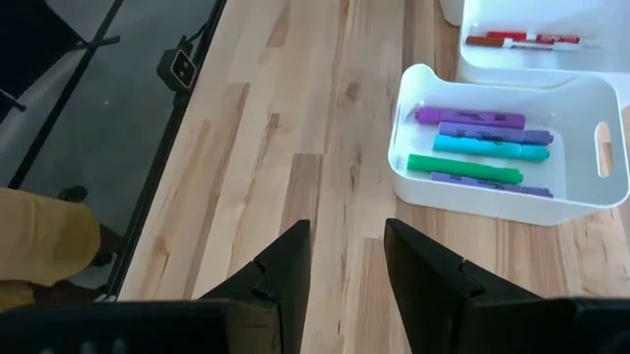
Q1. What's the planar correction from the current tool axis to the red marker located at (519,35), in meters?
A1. right: 0.249 meters; up: 0.083 meters

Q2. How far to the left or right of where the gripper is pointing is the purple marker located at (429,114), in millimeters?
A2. right: 119 millimeters

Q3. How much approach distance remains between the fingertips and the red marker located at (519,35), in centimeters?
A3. 35.9 centimeters

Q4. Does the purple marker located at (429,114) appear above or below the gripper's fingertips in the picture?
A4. above

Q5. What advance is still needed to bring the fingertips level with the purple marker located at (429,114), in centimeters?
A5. 29.0 centimeters

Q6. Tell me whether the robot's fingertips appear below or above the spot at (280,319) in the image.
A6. above

